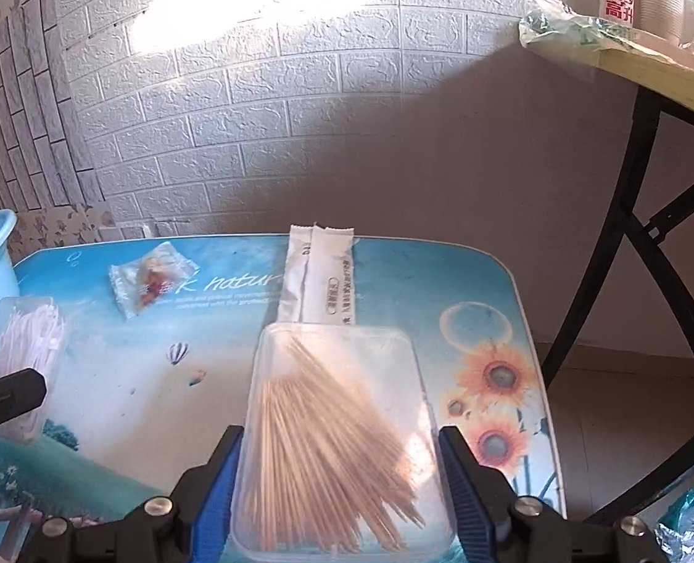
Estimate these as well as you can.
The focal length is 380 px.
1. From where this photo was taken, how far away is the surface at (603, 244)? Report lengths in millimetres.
527 millimetres.
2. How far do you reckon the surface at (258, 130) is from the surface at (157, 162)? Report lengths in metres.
0.248 metres or so.
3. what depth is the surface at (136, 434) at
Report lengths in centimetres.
The surface at (136, 434) sits about 17.5 centimetres away.
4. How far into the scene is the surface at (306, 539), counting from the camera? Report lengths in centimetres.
About 7.9 centimetres from the camera.
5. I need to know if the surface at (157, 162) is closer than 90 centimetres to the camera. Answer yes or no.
Yes
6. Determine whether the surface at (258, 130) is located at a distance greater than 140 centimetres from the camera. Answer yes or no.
No
